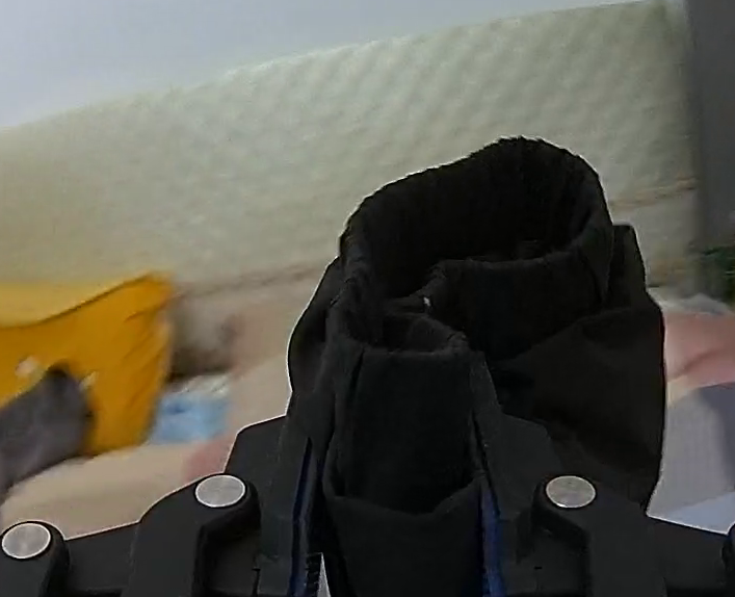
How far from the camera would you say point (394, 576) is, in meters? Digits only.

0.082

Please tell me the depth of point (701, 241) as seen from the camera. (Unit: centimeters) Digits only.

111.5

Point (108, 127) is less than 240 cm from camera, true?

Yes.

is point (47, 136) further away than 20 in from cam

Yes.

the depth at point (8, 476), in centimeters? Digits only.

80.2

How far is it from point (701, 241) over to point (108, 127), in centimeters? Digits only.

112.6

